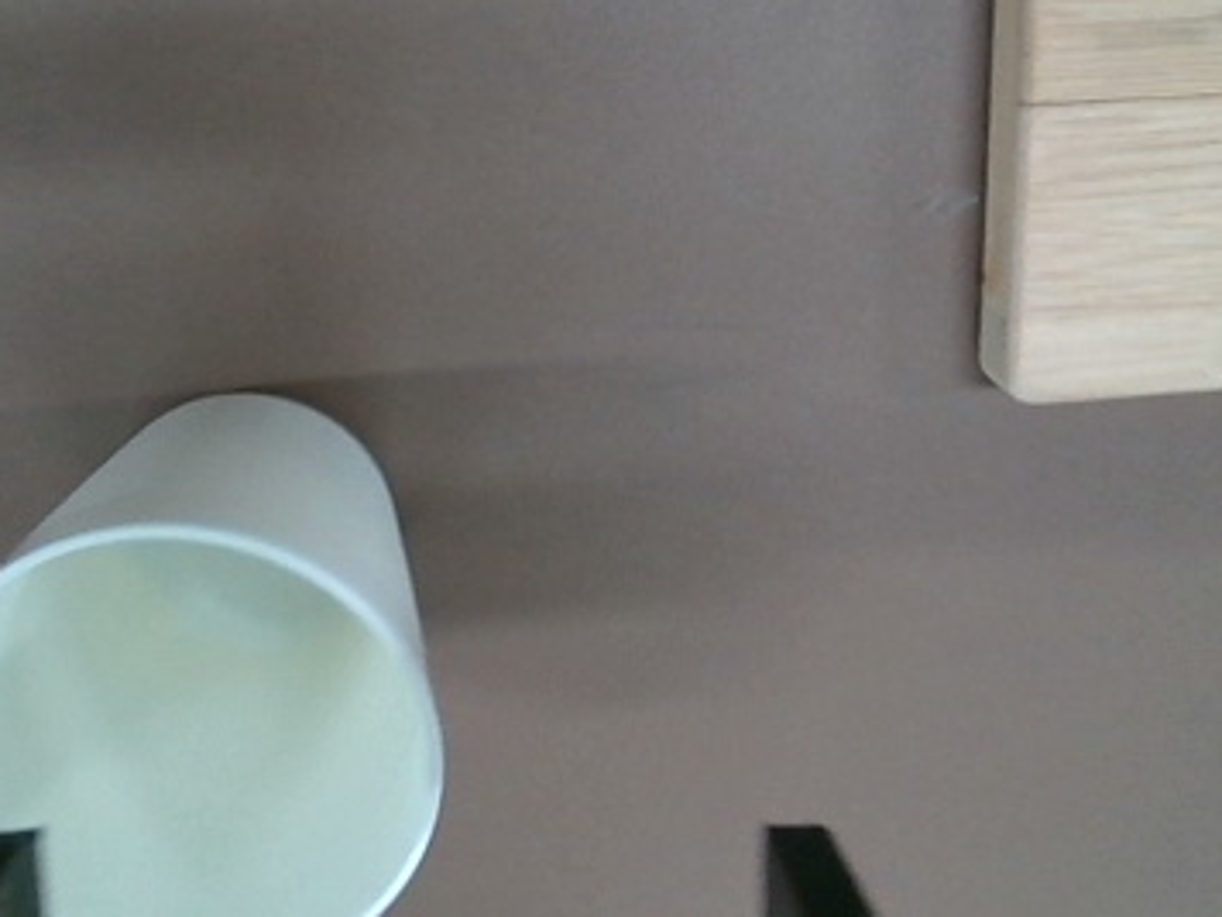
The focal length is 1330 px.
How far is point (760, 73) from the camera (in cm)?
23.6
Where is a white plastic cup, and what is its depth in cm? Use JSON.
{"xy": [180, 685], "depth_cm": 24.7}
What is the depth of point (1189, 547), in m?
0.270
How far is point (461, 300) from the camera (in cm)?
24.7
